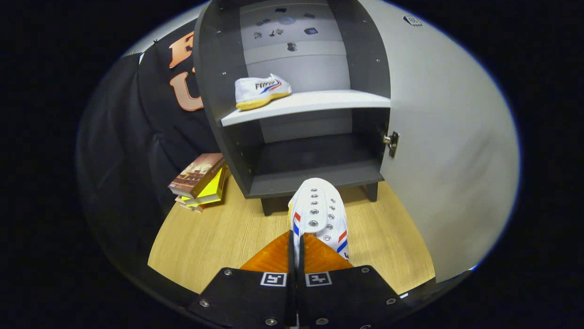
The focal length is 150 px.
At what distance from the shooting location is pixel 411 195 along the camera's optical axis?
0.20 metres

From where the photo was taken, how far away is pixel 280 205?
44.0 cm

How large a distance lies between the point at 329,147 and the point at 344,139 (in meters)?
0.08

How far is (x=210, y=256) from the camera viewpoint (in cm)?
30.7

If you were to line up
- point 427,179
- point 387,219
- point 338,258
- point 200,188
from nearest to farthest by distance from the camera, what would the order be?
point 338,258 < point 427,179 < point 387,219 < point 200,188

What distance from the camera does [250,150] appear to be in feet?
1.33

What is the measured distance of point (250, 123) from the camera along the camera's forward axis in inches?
16.76

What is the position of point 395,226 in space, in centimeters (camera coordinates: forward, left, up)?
(30.0, -26.7, -18.4)

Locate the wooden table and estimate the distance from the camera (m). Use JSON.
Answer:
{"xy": [218, 238], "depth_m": 0.359}

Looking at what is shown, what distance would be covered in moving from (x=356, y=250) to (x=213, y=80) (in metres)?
0.51

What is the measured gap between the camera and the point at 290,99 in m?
0.29

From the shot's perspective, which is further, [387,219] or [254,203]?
[254,203]

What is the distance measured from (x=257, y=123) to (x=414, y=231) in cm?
61.0

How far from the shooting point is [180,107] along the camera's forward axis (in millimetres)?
608

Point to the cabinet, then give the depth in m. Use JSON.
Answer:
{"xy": [293, 135], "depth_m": 0.559}

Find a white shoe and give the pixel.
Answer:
(318, 217)

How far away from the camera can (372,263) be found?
0.24 metres

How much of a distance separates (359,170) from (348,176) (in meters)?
0.04

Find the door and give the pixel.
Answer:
(443,149)

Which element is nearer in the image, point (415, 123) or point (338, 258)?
point (338, 258)

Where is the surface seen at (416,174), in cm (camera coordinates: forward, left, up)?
(18.8, -20.2, -1.6)
